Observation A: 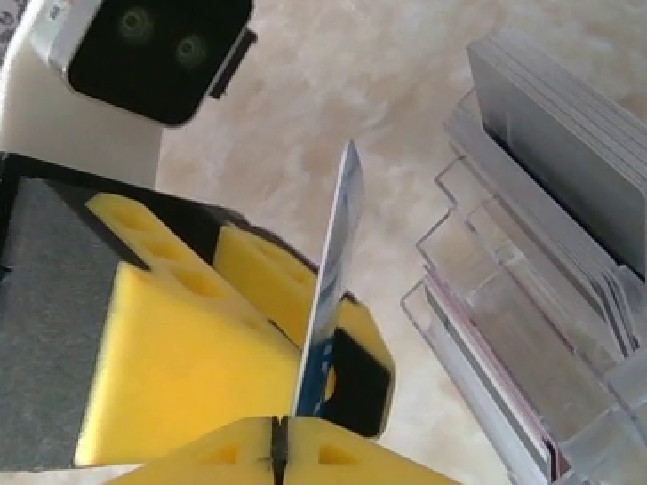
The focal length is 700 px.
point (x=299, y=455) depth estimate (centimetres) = 8.0
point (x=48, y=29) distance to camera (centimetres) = 15.6
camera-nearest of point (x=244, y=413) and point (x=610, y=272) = point (x=244, y=413)
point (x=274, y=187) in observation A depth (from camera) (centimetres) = 45.1
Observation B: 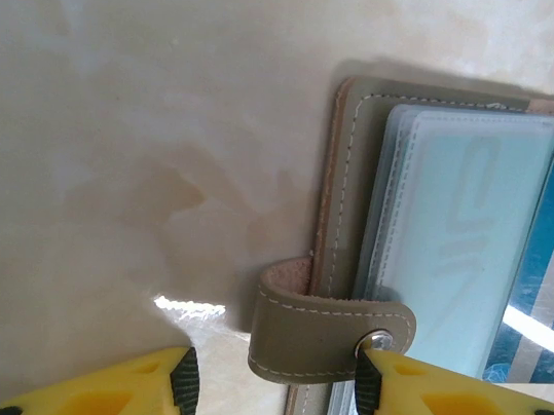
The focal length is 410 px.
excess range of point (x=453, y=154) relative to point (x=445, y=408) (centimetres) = 2.1
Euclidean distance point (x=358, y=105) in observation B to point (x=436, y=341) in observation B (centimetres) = 7.0
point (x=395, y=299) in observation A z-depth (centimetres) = 35.6
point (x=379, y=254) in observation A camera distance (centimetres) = 37.5
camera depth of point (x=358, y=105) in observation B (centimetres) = 8.7
